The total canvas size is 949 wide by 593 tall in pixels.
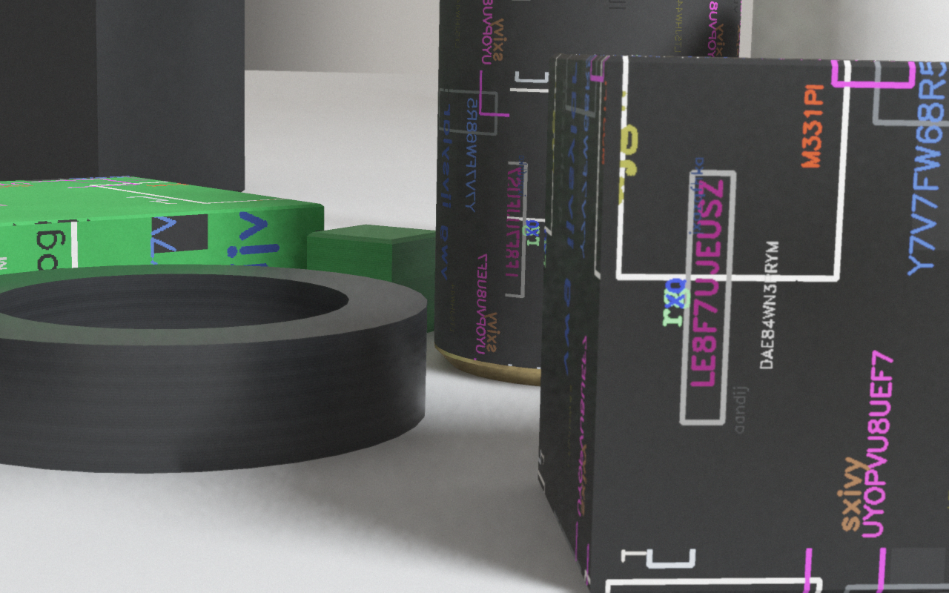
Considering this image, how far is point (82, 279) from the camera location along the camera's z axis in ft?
1.223

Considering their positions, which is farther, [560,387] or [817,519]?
[560,387]

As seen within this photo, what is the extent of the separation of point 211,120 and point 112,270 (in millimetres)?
454

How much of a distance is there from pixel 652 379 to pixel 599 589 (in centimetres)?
3.2

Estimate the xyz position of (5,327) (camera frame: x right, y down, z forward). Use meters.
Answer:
(-0.090, 0.006, 0.307)

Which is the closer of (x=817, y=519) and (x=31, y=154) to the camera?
(x=817, y=519)

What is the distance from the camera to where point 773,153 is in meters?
0.225

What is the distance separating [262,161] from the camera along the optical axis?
1.088m

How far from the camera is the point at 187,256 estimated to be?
42.3 cm

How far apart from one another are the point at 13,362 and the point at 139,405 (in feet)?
0.082

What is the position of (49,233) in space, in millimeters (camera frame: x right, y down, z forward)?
(-105, -16, 396)

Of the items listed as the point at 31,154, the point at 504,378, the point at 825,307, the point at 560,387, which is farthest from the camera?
the point at 31,154

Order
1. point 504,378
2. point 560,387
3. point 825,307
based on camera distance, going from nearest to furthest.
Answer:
point 825,307 < point 560,387 < point 504,378

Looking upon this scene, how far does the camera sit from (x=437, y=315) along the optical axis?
399 mm

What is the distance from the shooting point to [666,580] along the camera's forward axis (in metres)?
0.234

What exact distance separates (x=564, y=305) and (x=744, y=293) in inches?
1.60

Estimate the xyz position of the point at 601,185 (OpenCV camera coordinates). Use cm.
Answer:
(1.8, -1.6, 22.5)

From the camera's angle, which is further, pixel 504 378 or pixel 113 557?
pixel 504 378

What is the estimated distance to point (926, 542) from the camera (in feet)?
0.776

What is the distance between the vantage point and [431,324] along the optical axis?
446 millimetres

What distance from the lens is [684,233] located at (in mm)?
226

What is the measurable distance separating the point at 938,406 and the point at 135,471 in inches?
5.71

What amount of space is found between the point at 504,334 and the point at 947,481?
0.155 metres
